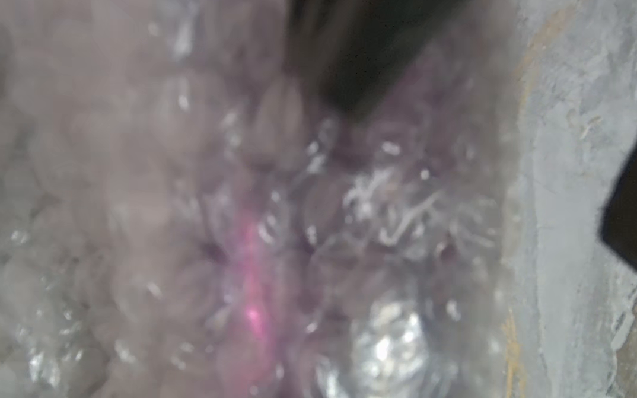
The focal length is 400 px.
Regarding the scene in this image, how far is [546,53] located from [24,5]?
145mm

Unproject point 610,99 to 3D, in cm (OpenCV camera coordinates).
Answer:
(10.1, -3.1, 14.3)

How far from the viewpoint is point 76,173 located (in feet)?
0.309

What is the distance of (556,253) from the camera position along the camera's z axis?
0.127 m

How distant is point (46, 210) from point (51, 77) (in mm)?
28

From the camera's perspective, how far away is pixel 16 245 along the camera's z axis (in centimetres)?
8.8

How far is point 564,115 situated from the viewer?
13.6cm

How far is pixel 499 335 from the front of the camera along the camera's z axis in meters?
0.115

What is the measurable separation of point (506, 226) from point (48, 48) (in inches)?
5.03

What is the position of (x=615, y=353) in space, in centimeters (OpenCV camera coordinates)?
(10.2, 5.0, 12.7)

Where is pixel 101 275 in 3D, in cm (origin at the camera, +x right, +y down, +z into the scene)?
(-5.0, 1.7, 9.1)

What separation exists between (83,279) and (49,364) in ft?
0.061

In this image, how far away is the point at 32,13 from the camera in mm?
99

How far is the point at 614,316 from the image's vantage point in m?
0.130

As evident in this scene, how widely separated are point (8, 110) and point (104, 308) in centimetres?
4.5

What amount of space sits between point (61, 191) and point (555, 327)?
0.143m

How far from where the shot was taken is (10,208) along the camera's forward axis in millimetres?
89

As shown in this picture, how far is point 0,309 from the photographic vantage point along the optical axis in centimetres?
8.5
